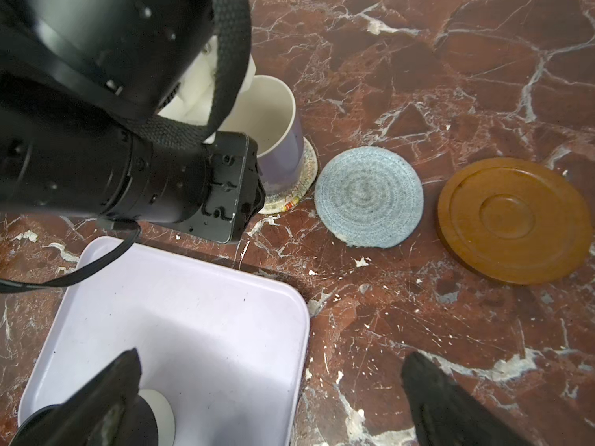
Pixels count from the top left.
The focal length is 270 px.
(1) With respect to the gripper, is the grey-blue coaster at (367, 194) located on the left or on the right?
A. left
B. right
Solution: B.
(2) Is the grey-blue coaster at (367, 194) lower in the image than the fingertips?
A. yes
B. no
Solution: B.
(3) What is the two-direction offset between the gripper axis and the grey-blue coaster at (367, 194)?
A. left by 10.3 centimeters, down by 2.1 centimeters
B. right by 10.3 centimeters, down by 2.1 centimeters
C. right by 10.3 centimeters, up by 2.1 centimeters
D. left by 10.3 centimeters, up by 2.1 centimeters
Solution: B.
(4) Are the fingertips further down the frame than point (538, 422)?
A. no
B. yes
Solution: A.
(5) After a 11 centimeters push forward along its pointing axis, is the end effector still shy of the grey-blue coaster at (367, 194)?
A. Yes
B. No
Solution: A.
